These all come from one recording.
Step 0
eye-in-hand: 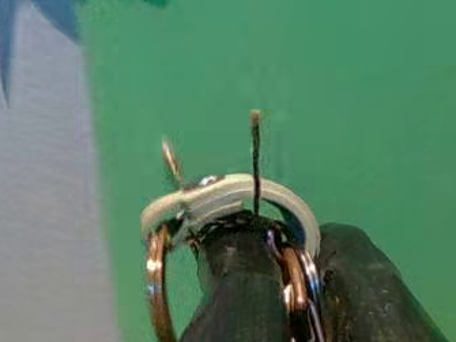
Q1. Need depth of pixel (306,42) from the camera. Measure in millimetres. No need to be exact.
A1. 148

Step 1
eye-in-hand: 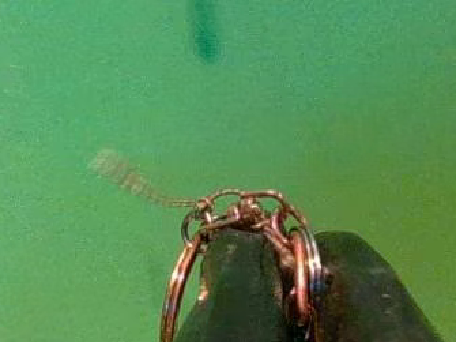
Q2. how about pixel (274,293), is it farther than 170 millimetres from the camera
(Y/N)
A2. N

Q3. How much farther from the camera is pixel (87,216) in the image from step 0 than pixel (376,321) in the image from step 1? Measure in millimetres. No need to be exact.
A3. 114

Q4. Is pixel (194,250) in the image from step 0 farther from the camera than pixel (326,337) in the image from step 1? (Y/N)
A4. Y

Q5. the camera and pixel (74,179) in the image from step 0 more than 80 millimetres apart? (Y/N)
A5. Y

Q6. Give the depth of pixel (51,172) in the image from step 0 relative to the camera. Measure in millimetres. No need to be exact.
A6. 183

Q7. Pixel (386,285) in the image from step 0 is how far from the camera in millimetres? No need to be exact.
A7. 71

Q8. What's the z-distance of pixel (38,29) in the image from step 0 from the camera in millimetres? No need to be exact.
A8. 174

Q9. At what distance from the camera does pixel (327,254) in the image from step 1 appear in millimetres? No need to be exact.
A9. 85

